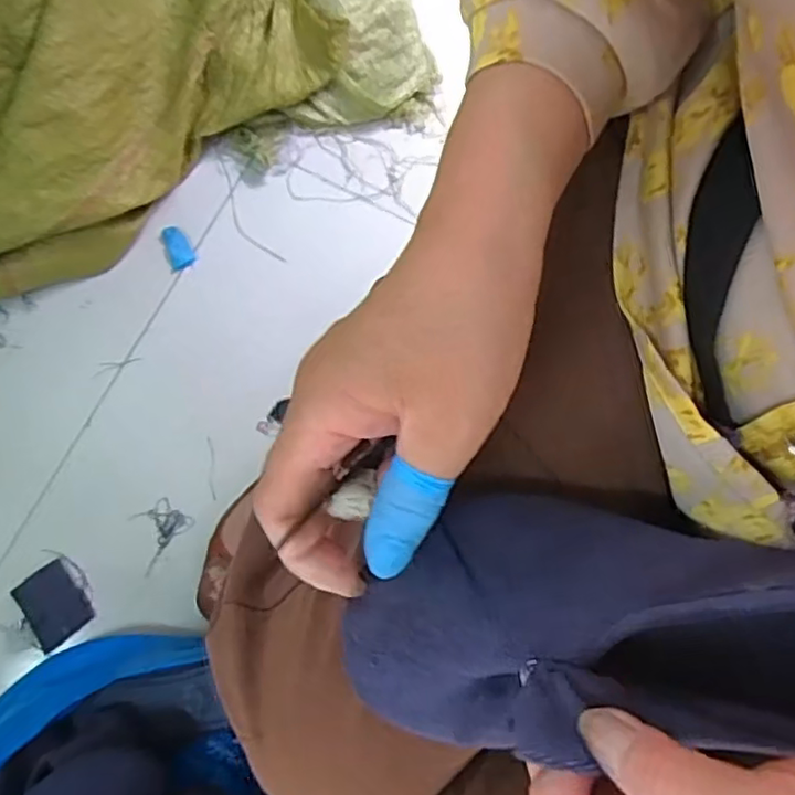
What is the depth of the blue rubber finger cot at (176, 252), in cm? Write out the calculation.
Opposite edges: (167, 227), (186, 268)
Real size ≈ 5.3 cm
Size in the image = √((186 − 167)² + (268 − 227)²) = 45 px
Focal length ≈ 700 px
Distance from the camera = focal length × real size / size in the image = 700 × 5.3 / 45 = 82.4 cm
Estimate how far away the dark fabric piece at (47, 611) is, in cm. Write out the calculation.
Opposite edges: (36, 570), (77, 633)
Real size ≈ 7.9 cm
Size in the image = √((77 − 36)² + (633 − 570)²) = 75 px
Distance from the camera = focal length × real size / size in the image = 700 × 7.9 / 75 = 73.7 cm
